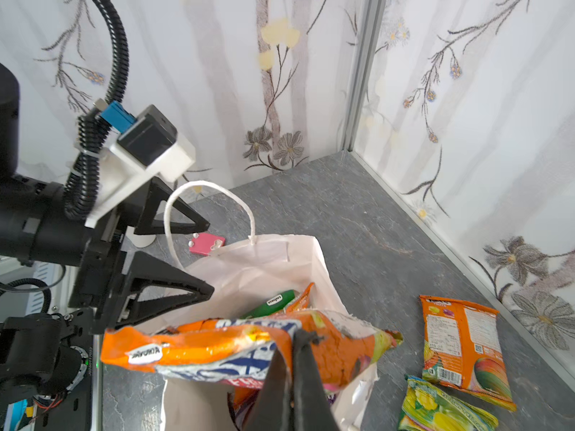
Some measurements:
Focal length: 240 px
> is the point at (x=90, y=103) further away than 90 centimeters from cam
No.
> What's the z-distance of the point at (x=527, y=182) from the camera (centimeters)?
That's 40.8 centimeters.
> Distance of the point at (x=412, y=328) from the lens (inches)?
The camera is 18.3 inches from the point at (x=412, y=328).
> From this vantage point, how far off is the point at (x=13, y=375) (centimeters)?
31.2 centimeters.
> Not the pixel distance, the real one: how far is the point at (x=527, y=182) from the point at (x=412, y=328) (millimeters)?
My estimate is 312 millimeters.
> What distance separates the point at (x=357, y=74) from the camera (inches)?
25.2 inches.
